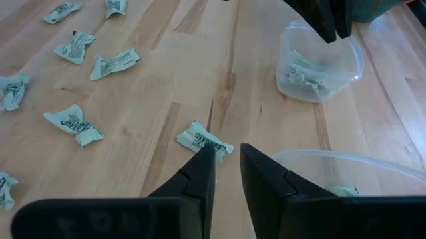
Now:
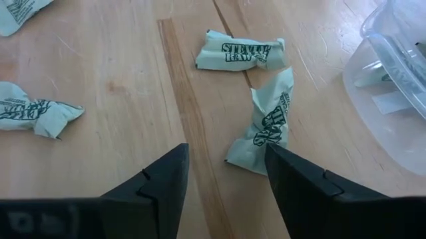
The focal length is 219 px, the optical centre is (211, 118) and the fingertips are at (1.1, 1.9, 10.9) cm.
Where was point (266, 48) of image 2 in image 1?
[219, 147]
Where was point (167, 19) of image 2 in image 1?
[178, 103]
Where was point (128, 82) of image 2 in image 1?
[135, 132]
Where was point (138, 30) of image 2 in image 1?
[158, 103]
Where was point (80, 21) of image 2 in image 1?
[132, 85]
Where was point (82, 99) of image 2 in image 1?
[106, 131]
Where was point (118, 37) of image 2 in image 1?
[145, 103]
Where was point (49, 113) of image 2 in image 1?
[87, 132]
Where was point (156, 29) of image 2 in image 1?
[168, 107]
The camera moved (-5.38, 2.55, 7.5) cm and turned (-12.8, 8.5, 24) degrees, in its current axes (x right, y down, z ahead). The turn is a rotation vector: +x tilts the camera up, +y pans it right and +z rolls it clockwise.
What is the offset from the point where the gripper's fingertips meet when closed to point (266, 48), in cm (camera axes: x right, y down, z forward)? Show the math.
Match in image 1: (219, 147)
Lens distortion: small
Without the rotation = (219, 147) rotated by (12.8, -8.5, -24) degrees = (188, 100)
Shift in x = 188 - 266 = -78 px
Pixels from centre = 188 - 211 = -23 px
Depth = (focal length * move right - pixels from centre * move ahead) / shift = (219 * (-5.38) - (-23) * 7.5) / (-78) = (-1178.22 - (-172.5)) / (-78) = -1005.72 / (-78) = 12.9 cm
Right of the camera = (x - centre x) * depth / focal length = (266 - 211) * 12.9 / 219 = 3.2 cm
Down from the camera = (y - centre y) * depth / focal length = (48 - 118) * 12.9 / 219 = -4.1 cm
Offset = (right, down, depth) - fingertips = (3.2, -4.1, 12.9) - (1.1, 1.9, 10.9) = (2.1, -6.0, 2.0) cm
Between the fingers? no
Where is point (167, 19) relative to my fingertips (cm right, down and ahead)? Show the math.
Match in image 1: (178, 103)
Lens distortion: small
Without the rotation = (178, 103) rotated by (12.8, -8.5, -24) degrees = (129, 75)
Shift in y = 75 - 19 = 56 px
Pixels from centre = 75 - 118 = -43 px
Depth = (focal length * move down - pixels from centre * move ahead) / shift = (219 * 2.55 - (-43) * 7.5) / 56 = (558.45 - (-322.5)) / 56 = 880.95 / 56 = 15.7 cm
Right of the camera = (x - centre x) * depth / focal length = (167 - 211) * 15.7 / 219 = -3.2 cm
Down from the camera = (y - centre y) * depth / focal length = (19 - 118) * 15.7 / 219 = -7.1 cm
Offset = (right, down, depth) - fingertips = (-3.2, -7.1, 15.7) - (1.1, 1.9, 10.9) = (-4.3, -9.0, 4.8) cm
Between the fingers? no
